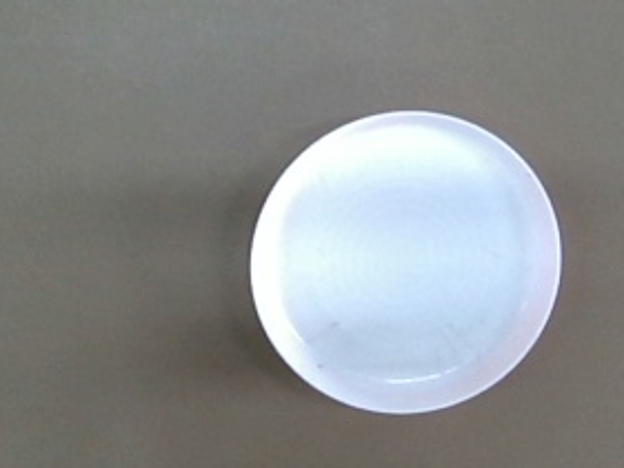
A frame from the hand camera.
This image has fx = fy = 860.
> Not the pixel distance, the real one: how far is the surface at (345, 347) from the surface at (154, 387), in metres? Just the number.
0.123
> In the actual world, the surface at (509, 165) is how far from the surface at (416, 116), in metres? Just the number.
0.064
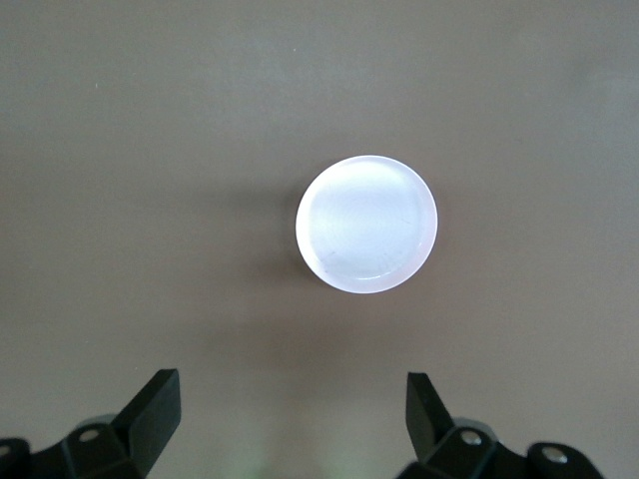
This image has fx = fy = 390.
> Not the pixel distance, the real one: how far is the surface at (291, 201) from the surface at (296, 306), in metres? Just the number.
0.153
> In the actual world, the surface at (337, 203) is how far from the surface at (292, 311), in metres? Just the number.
0.170
